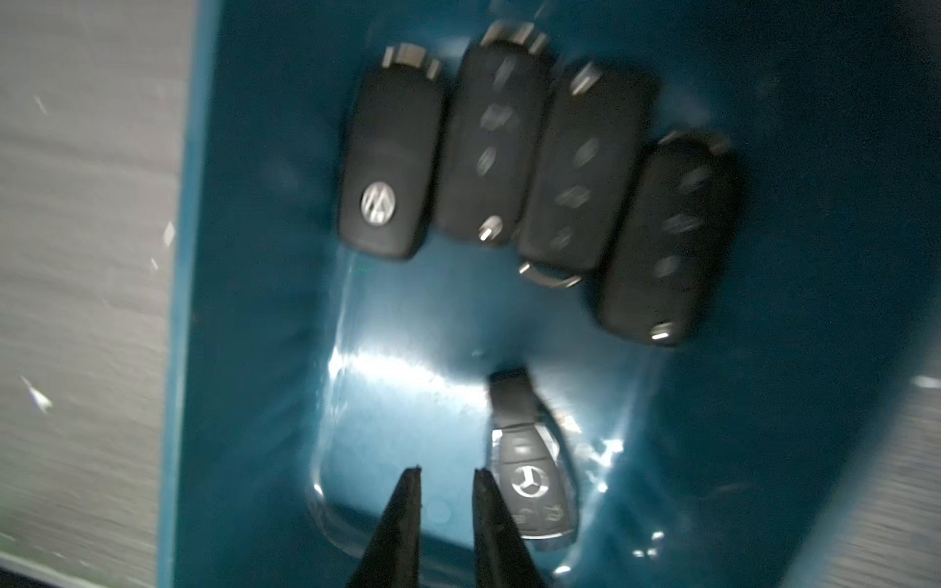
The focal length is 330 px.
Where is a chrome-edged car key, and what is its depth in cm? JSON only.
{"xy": [678, 229], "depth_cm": 9.9}
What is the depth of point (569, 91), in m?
0.096
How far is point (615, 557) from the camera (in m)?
0.134
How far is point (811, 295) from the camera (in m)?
0.083
